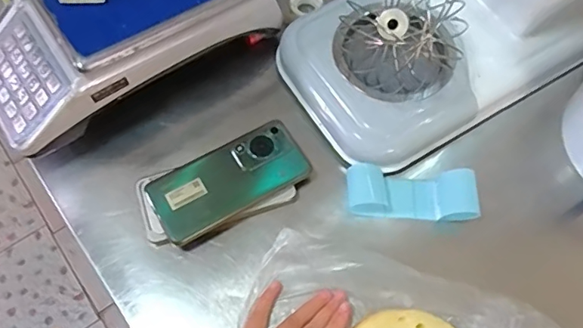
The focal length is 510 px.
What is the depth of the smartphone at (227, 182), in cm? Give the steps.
Edges: (158, 217), (297, 144)
Physical size across the view ≈ 16.8 cm
Apparent size = √((297 - 158)² + (217 - 144)²) = 157 px
Depth = focal length × physical size / apparent size = 510 × 16.8 / 157 = 54.6 cm
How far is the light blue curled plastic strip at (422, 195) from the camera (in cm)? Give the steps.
Edges: (347, 190), (478, 196)
Physical size across the view ≈ 14.0 cm
Apparent size = √((478 - 347)² + (196 - 190)²) = 131 px
Depth = focal length × physical size / apparent size = 510 × 14.0 / 131 = 54.5 cm
